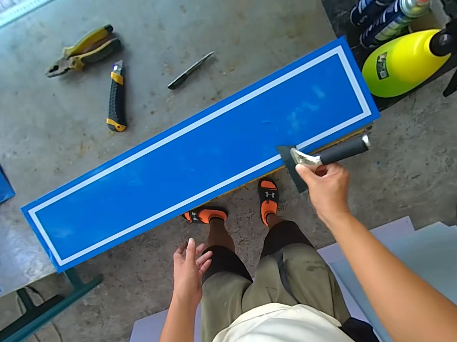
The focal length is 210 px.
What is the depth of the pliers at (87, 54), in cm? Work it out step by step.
Edges: (45, 73), (116, 35)
Real span across the line of sight ≈ 19.0 cm
Apparent span = √((116 − 45)² + (73 − 35)²) = 81 px
Distance = focal length × real span ÷ apparent span = 210 × 19.0 ÷ 81 = 49.3 cm
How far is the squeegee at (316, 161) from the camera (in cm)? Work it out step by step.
Edges: (289, 174), (367, 134)
Real span across the line of sight ≈ 17.7 cm
Apparent span = √((367 − 289)² + (174 − 134)²) = 88 px
Distance = focal length × real span ÷ apparent span = 210 × 17.7 ÷ 88 = 42.2 cm
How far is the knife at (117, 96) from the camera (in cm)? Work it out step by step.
Edges: (116, 61), (116, 132)
Real span across the line of sight ≈ 16.8 cm
Apparent span = 132 − 61 = 71 px
Distance = focal length × real span ÷ apparent span = 210 × 16.8 ÷ 71 = 49.7 cm
